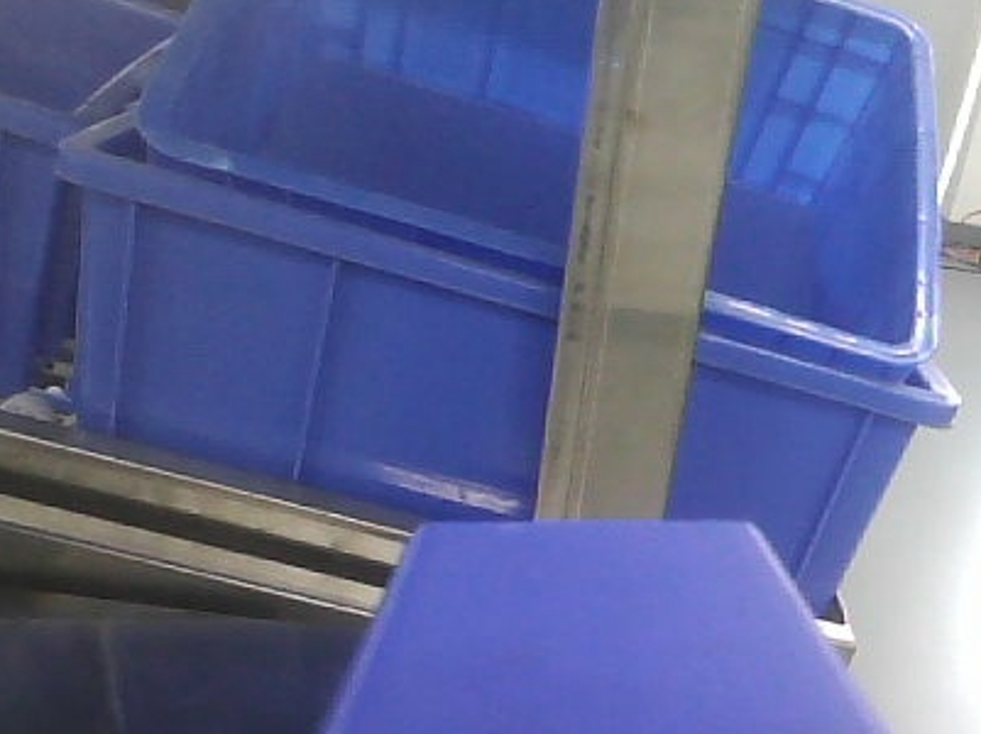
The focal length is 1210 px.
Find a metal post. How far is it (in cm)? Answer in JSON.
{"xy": [666, 45], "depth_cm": 48.9}
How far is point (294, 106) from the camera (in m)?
0.835
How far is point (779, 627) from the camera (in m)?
0.092
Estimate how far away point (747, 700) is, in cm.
8.0
